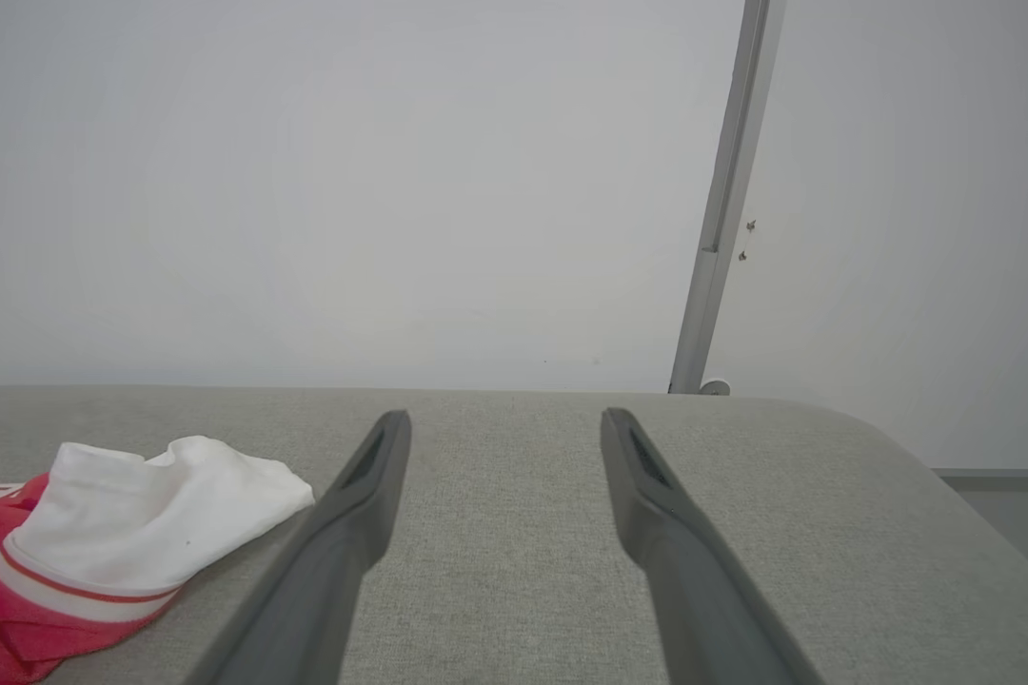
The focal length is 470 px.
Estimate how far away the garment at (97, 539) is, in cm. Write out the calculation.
True span ≈ 9.2 cm
Opposite edges: (92, 448), (103, 647)
Span in pixels = sqrt((103 - 92)^2 + (647 - 448)^2) = 199 px
Distance from the camera = focal length * true span / span in pixels = 470 * 9.2 / 199 = 21.7 cm
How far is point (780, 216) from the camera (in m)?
0.59
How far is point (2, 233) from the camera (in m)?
0.53
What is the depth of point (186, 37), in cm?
45.3
